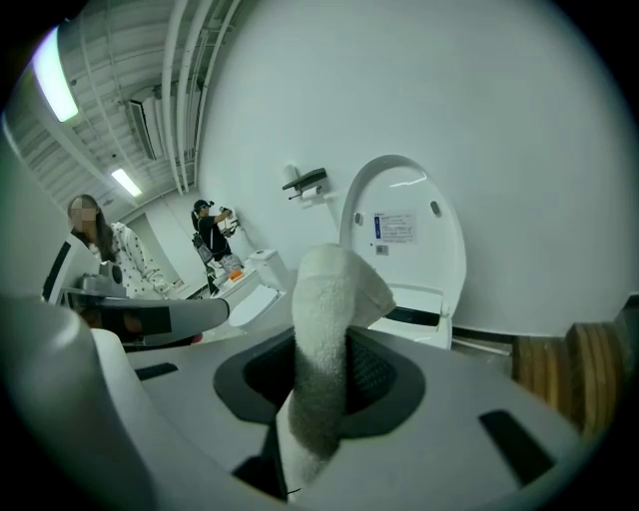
Report the point-to-point distance between the white fluffy terry cloth at <328, 298> and point <300, 225>.
[A] 59.2 cm [B] 105.1 cm
Answer: B
Determine the distance from point <445, 253> to point <251, 259>.
[A] 13.0 cm [B] 129.6 cm [C] 60.2 cm [D] 28.0 cm
Answer: B
Which is closer to the camera if you compare the white fluffy terry cloth at <328, 298> and point <363, 177>?
[A] the white fluffy terry cloth at <328, 298> [B] point <363, 177>
Answer: A
Let me know the depth of point <251, 259>.
[A] 56.8 cm [B] 123.2 cm
Answer: B
Point <425, 252> from point <397, 225>, distance?
[A] 52.9 cm [B] 6.1 cm [C] 12.5 cm [D] 25.7 cm
Answer: C
Depth-wise, how much farther is point <300, 225> than point <397, 225>?
[A] 64.4 cm [B] 32.4 cm [C] 45.7 cm
Answer: A
Please tell me the depth of point <425, 252> as seen from the camera.
[A] 64.8 cm [B] 41.9 cm
Answer: B
